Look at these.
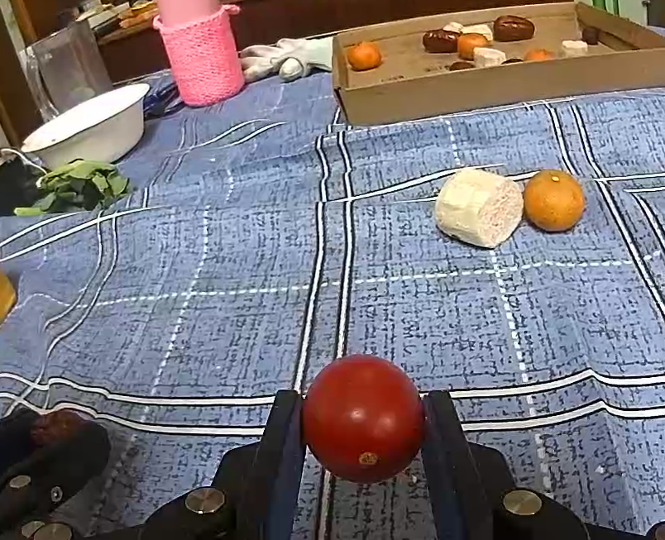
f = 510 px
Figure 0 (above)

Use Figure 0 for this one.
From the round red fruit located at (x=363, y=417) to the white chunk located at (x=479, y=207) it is 15.0 cm.
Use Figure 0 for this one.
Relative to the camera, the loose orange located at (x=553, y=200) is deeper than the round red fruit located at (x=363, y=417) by 12.1 cm.
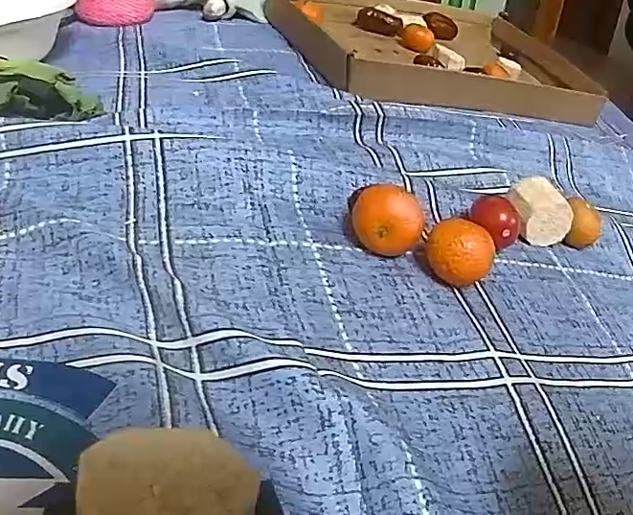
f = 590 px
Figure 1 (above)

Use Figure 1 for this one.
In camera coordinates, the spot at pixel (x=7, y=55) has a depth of 36.3 cm.
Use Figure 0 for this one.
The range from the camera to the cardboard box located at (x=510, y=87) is 35.9 cm.
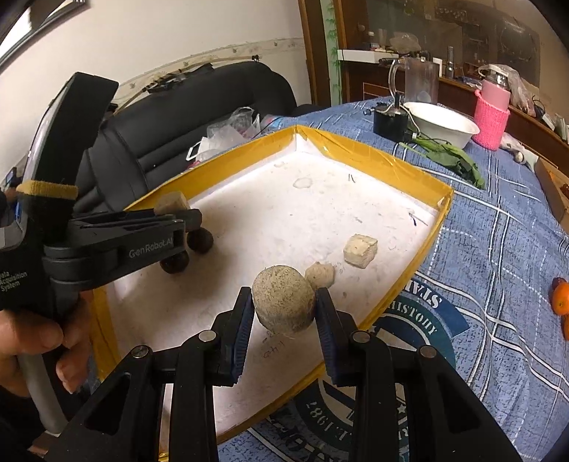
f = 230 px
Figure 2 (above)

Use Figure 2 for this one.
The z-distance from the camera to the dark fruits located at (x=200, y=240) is 19.7 cm.
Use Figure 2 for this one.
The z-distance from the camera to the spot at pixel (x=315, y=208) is 23.0 cm.
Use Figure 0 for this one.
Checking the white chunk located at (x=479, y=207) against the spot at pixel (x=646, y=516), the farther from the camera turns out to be the white chunk located at (x=479, y=207).
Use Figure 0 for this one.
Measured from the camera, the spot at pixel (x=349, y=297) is 23.5 cm away.
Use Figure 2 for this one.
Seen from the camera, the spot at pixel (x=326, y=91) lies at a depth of 121.7 cm.
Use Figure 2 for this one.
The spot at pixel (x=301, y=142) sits 30.6 cm from the camera.
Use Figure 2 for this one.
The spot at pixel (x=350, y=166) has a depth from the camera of 26.8 cm.
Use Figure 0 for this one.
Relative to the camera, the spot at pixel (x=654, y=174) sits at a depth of 25.6 cm.
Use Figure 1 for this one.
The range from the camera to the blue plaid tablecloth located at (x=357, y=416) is 20.8 cm.
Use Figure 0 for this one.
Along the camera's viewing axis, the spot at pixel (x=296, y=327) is 22.7 cm out.
